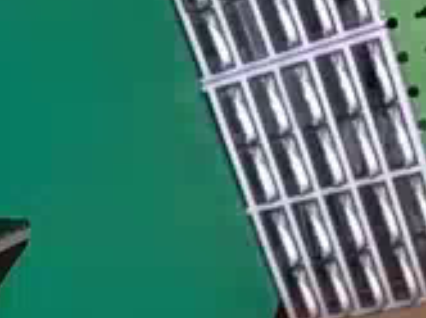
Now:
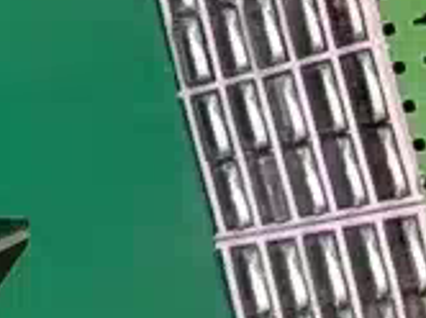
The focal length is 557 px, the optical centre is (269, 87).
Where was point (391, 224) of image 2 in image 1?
[357, 48]
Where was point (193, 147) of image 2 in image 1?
[172, 0]
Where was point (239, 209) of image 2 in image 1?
[221, 52]
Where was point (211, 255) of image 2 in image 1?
[199, 97]
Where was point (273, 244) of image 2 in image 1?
[254, 80]
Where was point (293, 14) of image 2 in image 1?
out of view
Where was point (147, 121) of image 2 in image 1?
out of view
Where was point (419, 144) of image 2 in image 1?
out of view
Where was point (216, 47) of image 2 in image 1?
out of view
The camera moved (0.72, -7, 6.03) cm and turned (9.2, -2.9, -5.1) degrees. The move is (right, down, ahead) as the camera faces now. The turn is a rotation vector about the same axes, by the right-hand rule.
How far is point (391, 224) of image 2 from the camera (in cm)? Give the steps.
Match in image 1: (357, 48)
Lens distortion: small
Corrected for the turn = (357, 48) rotated by (-9.2, 2.9, 5.1) degrees = (386, 147)
Disparity in y = 147 - 224 = -77 px
Pixels from centre = 147 - 87 = 60 px
Depth = (focal length · move down - pixels from centre · move ahead) / disparity = (557 · (-7) - 60 · 6.03) / (-77) = (-3899 - 361.8) / (-77) = -4260.8 / (-77) = 55.3 cm
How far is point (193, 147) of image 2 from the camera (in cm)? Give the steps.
Match in image 1: (172, 0)
Lens distortion: small
Corrected for the turn = (172, 0) rotated by (-9.2, 2.9, 5.1) degrees = (206, 83)
Disparity in y = 83 - 147 = -64 px
Pixels from centre = 83 - 87 = -4 px
Depth = (focal length · move down - pixels from centre · move ahead) / disparity = (557 · (-7) - (-4) · 6.03) / (-64) = (-3899 - (-24.12)) / (-64) = -3874.88 / (-64) = 60.5 cm
